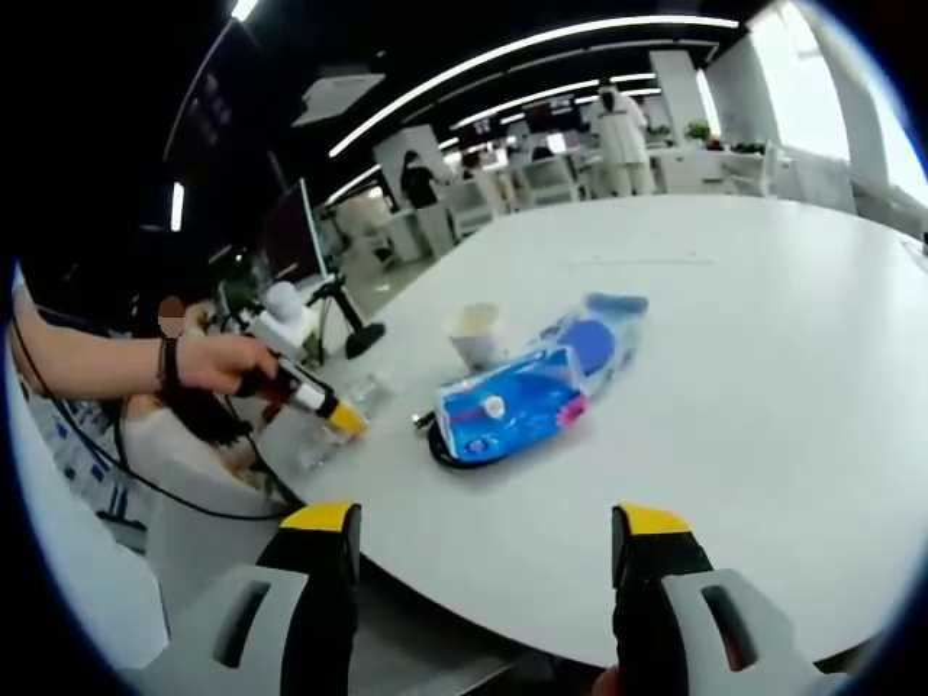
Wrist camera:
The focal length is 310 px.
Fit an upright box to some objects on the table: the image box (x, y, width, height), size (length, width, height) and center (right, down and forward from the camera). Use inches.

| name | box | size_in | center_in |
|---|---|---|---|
| blue plastic package | [435, 345, 152, 120] | [5.5, 2.6, 2.4] | [1.9, 2.2, 10.8] |

